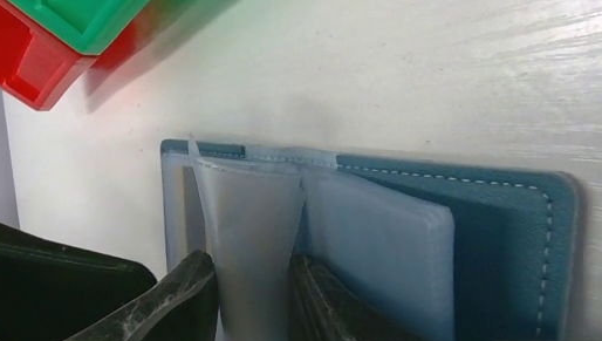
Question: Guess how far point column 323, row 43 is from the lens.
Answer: 0.141m

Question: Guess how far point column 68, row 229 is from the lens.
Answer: 0.412m

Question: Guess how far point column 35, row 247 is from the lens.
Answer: 0.162m

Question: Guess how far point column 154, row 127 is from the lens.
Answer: 0.240m

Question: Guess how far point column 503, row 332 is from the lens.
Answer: 0.102m

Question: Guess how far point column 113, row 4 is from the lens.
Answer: 0.171m

